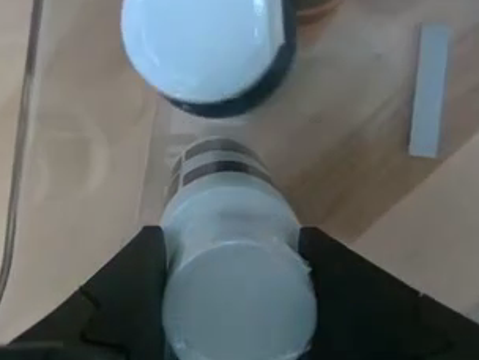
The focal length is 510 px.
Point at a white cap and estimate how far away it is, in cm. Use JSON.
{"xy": [200, 5], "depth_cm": 8.1}
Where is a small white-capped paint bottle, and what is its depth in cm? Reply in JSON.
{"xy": [238, 294], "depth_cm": 8.3}
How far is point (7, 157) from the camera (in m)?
0.20
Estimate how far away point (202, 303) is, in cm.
8.4
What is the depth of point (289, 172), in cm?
18.6
